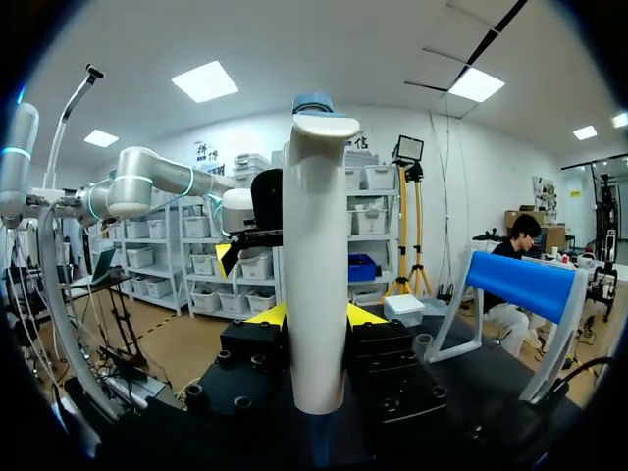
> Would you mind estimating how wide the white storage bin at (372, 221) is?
27.5 cm
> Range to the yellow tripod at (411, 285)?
227.2 cm
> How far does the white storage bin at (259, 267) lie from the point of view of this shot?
194.3 cm
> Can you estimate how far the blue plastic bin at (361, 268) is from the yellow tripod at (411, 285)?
93.0 cm
